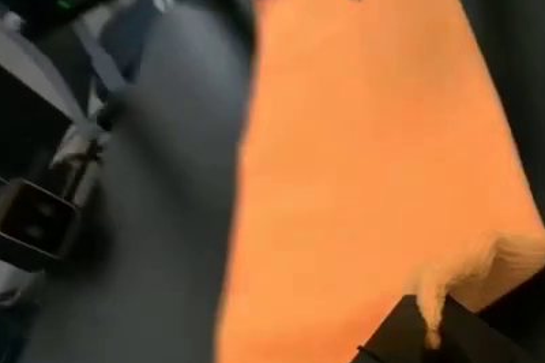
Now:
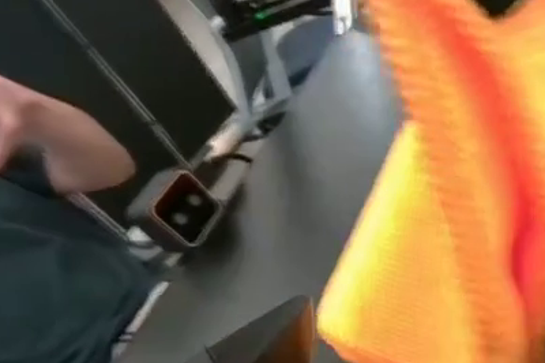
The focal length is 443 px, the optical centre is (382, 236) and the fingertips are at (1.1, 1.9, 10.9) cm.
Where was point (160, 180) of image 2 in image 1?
out of view
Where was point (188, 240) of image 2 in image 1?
[50, 252]
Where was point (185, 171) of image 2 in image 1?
[26, 181]
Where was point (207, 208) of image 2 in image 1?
[64, 215]
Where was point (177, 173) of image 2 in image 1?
[17, 185]
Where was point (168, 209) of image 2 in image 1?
[17, 223]
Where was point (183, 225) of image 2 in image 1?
[39, 238]
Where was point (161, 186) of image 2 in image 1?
[1, 202]
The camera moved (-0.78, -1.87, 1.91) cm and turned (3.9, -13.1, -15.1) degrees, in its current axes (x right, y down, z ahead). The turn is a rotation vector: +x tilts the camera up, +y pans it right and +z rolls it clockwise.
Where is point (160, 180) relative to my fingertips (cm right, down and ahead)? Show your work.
Match in image 1: out of view, so can't triangulate
Depth by eye ≈ 30.5 cm
Right of the camera = (x − centre x) × depth / focal length = (160 − 382) × 30.5 / 443 = -15.3 cm
Down from the camera = (y − centre y) × depth / focal length = (180 − 236) × 30.5 / 443 = -3.9 cm
From the fingertips = (right, down, depth) − fingertips = (-15.3, -3.9, 30.5) − (1.1, 1.9, 10.9) = (-16.4, -5.8, 19.6) cm
Would closing now pinch that exact spot? no
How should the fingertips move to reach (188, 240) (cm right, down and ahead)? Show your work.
Match in image 1: (50, 252)
Lens distortion: small
Corrected for the turn = (50, 252) rotated by (-3.9, 13.1, 15.1) degrees = (189, 214)
Shift in y = 214 − 240 = -26 px
Pixels from centre = 214 − 236 = -22 px
Depth = (focal length × move down − pixels from centre × move ahead) / shift = (443 × (-1.87) − (-22) × 1.91) / (-26) = (-828.41 − (-42.02)) / (-26) = -786.39 / (-26) = 30.2 cm
Right of the camera = (x − centre x) × depth / focal length = (188 − 382) × 30.2 / 443 = -13.2 cm
Down from the camera = (y − centre y) × depth / focal length = (240 − 236) × 30.2 / 443 = 0.3 cm
From the fingertips = (right, down, depth) − fingertips = (-13.2, 0.3, 30.2) − (1.1, 1.9, 10.9) = (-14.3, -1.6, 19.3) cm
Would closing now pinch that exact spot? no
